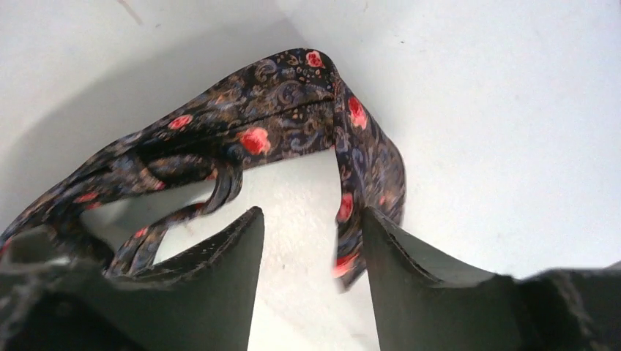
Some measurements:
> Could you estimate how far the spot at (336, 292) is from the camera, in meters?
0.271
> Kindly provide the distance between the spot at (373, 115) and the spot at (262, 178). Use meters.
0.088
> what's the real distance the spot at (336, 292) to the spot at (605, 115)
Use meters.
0.245
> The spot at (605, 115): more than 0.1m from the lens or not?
Yep.
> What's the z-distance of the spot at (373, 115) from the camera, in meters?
0.211
